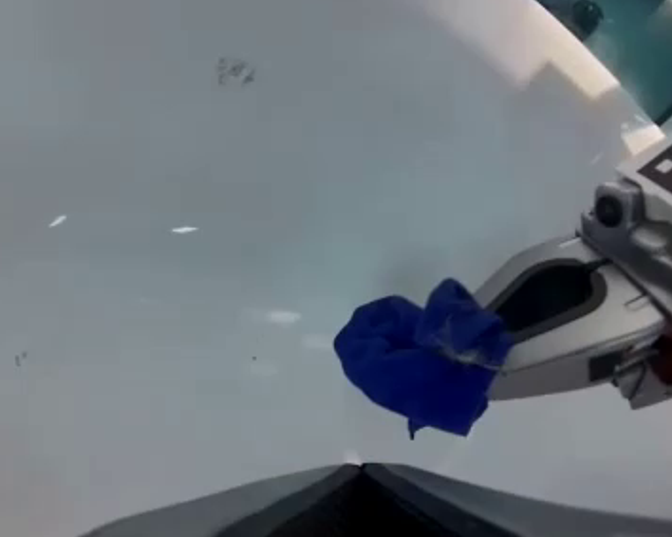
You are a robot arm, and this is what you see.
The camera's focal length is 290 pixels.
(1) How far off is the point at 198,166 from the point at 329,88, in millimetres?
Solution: 181 millimeters.
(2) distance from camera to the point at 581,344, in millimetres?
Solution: 91 millimeters.
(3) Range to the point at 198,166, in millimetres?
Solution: 350 millimeters.
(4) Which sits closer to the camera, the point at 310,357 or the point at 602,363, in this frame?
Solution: The point at 602,363.
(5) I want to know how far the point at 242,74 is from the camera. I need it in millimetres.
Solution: 293 millimeters.
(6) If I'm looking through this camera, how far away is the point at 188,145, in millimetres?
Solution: 334 millimeters.
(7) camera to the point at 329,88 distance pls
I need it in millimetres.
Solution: 307 millimeters.
